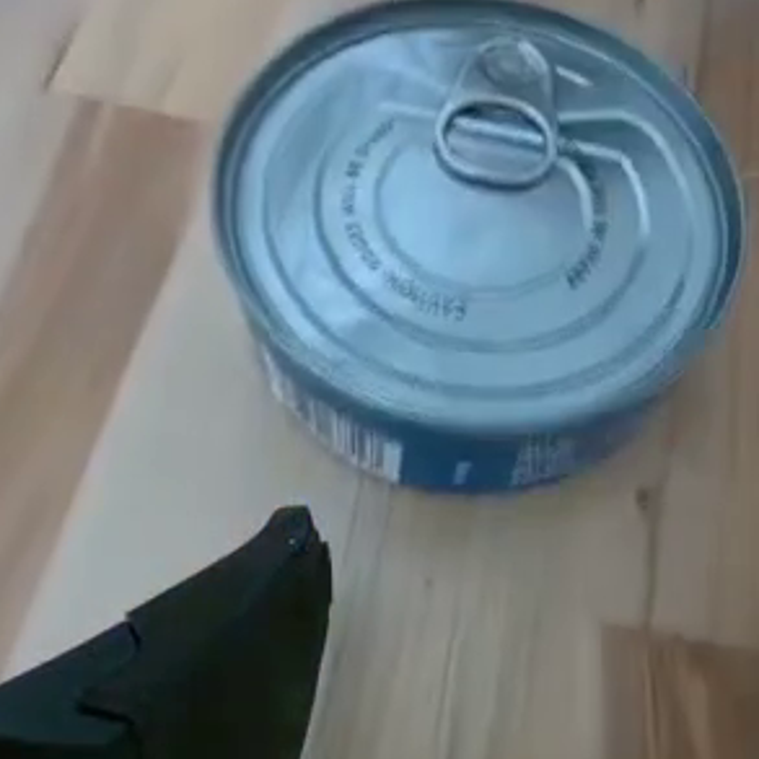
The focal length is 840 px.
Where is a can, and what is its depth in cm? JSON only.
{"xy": [480, 218], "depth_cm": 14.0}
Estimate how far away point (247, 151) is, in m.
0.135
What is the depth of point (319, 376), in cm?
12.6
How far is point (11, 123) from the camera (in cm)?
17.3
